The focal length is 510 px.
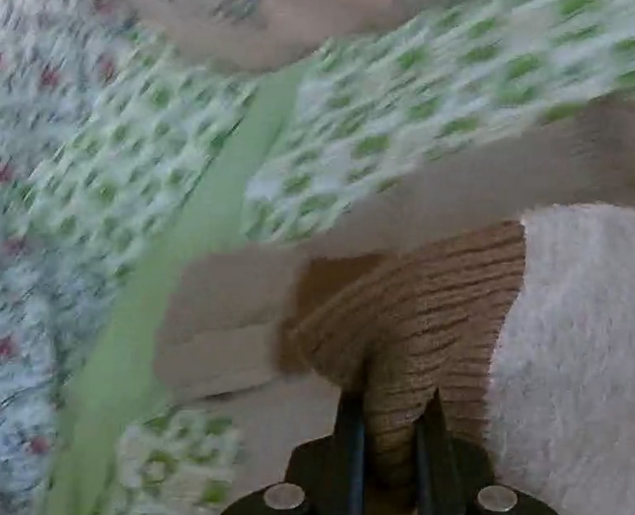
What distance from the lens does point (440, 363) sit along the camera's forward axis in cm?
10.0

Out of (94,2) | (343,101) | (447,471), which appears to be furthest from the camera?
(94,2)

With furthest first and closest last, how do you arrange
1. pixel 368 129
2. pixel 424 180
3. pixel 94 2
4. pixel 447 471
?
pixel 94 2 → pixel 368 129 → pixel 424 180 → pixel 447 471

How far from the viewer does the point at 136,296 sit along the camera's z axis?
59.0cm

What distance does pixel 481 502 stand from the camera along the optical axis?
68 millimetres

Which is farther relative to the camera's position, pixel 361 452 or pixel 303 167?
pixel 303 167

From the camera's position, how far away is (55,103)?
629 millimetres

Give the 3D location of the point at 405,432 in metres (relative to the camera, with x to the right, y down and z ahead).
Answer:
(0.016, 0.033, 0.092)

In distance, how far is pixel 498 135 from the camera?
0.982ft

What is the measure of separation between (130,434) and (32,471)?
24.9cm

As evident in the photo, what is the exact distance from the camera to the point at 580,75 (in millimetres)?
271

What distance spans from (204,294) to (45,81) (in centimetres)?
45.0

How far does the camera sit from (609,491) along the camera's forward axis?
0.105 m

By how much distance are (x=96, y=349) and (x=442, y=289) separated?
23.10 inches

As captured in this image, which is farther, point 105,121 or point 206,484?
point 105,121

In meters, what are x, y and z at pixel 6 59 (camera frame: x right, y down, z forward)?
(-0.421, -0.260, 0.548)

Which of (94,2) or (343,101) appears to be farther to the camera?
(94,2)

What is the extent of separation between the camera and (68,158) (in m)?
0.631

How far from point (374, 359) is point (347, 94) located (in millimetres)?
408

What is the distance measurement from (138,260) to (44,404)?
9.00 inches

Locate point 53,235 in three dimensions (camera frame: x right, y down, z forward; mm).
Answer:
(-366, -32, 634)

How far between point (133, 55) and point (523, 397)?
71.6 centimetres

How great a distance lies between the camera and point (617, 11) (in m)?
0.262
